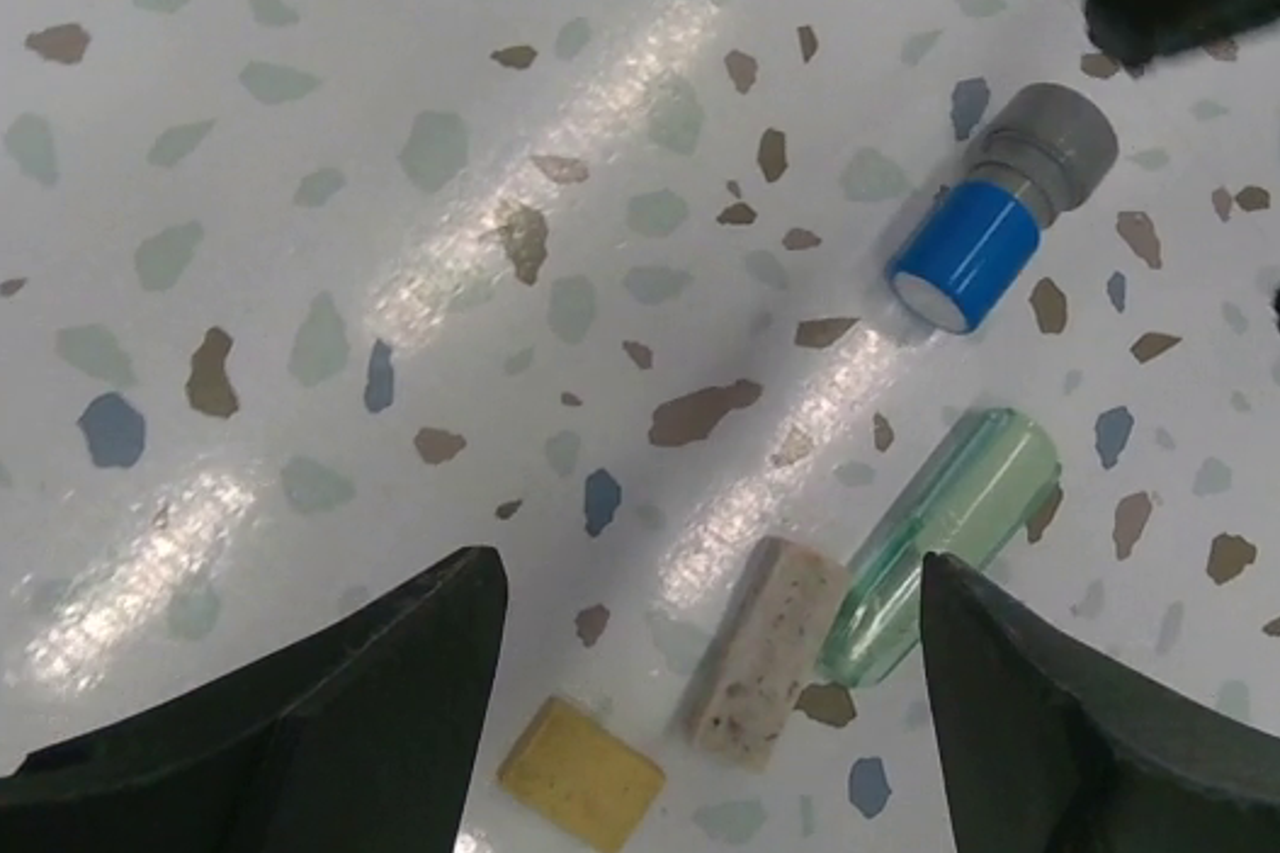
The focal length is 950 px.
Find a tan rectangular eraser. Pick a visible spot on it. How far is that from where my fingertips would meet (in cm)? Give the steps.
Where the fingertips would meet: pixel (708, 570), depth ≈ 14.8 cm
Tan rectangular eraser: pixel (569, 769), depth ≈ 21.3 cm
Forward = object depth − fingertip depth = 21.3 − 14.8 = 6.5 cm
Right of the fingertips ≈ -3.5 cm
Down from the fingertips ≈ 5.6 cm
Distance = √(forward² + right² + down²) = √(6.5² + (-3.5)² + 5.6²) = 9.3 cm
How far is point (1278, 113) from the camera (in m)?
0.301
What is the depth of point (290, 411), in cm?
20.8
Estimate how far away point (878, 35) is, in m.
0.257
